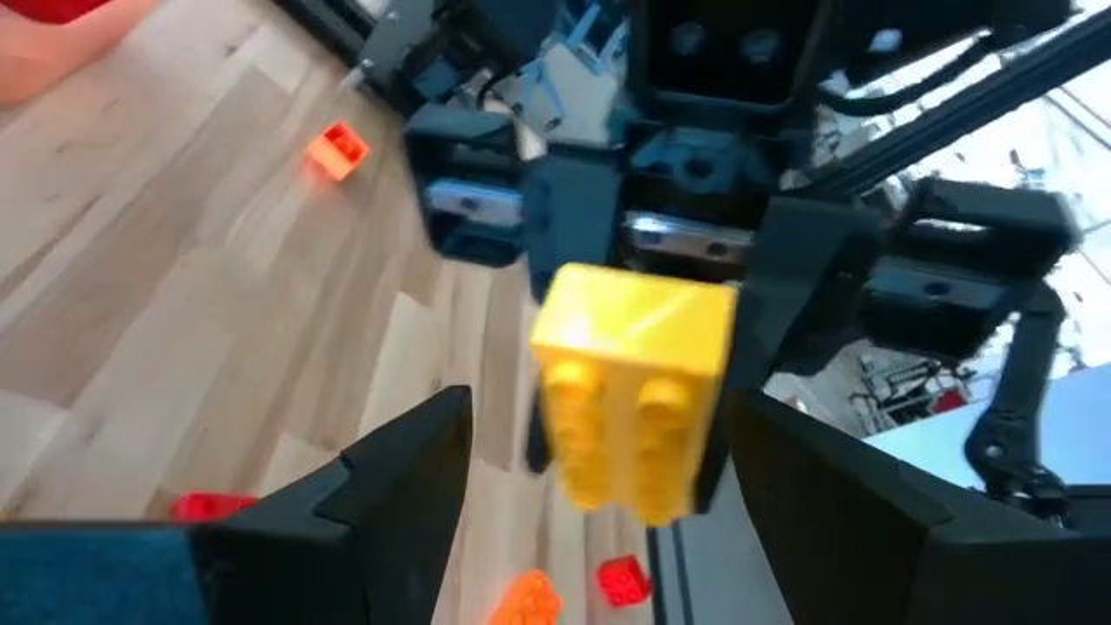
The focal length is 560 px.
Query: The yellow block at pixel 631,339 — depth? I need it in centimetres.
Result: around 10.6 centimetres
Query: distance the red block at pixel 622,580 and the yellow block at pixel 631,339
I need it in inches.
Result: around 15.9 inches
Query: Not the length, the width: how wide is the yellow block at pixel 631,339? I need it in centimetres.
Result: around 3.5 centimetres
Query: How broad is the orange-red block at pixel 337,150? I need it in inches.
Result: around 1.5 inches
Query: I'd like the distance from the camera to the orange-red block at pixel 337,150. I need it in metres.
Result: around 0.416 metres
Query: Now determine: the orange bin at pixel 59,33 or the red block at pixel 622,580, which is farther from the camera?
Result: the red block
